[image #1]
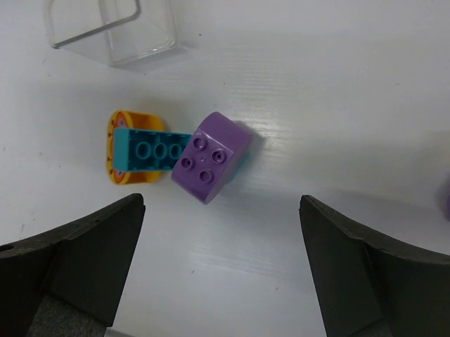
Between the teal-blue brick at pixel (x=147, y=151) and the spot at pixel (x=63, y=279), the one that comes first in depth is the spot at pixel (x=63, y=279).
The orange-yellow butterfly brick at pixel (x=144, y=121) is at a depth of 237 millimetres.
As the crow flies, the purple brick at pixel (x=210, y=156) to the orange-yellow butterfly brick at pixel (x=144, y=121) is 87 millimetres.
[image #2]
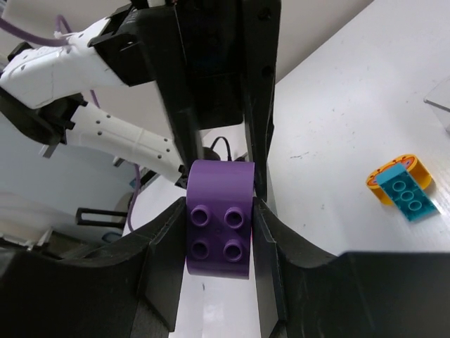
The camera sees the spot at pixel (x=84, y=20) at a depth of 612 millimetres.
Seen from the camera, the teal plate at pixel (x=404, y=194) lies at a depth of 307 millimetres.
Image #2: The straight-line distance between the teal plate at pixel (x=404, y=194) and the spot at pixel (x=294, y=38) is 477 millimetres.
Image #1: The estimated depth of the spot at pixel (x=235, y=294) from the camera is 248 millimetres.
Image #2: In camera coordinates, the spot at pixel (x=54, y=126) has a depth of 406 millimetres.
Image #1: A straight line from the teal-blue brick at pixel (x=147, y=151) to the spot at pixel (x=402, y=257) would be 182 millimetres long.
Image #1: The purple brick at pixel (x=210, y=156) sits 184 millimetres from the camera.
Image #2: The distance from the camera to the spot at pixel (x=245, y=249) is 128 millimetres.
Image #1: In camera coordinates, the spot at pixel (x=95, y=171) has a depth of 279 millimetres.
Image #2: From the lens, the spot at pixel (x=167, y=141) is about 480 millimetres away.
